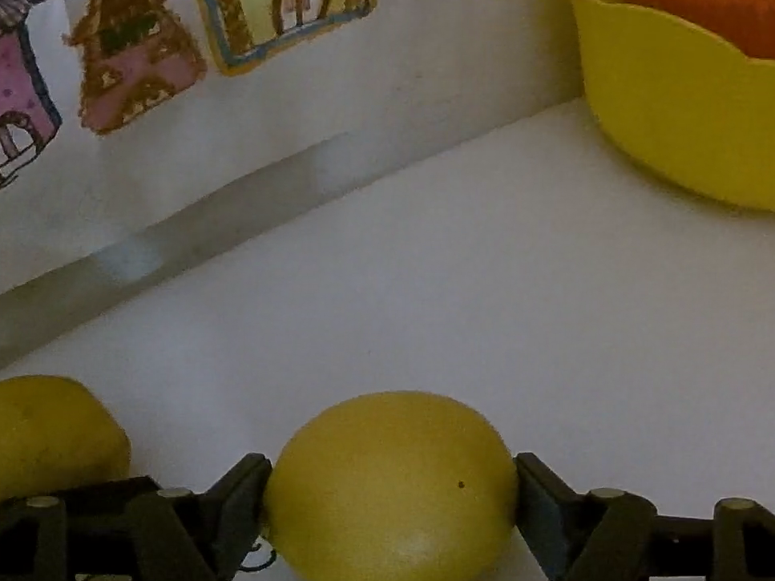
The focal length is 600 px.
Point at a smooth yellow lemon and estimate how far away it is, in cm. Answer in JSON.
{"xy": [390, 500], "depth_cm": 10.9}
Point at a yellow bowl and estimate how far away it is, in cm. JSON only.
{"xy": [733, 127], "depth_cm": 20.9}
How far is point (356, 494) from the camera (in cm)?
11.0
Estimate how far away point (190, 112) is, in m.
0.21
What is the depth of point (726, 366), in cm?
20.0
